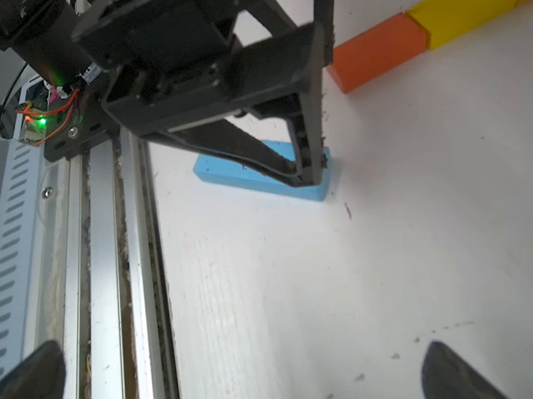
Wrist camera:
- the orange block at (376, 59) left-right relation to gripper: Right
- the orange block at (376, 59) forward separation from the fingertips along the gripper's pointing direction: 0.179 metres
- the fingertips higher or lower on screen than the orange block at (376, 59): Lower
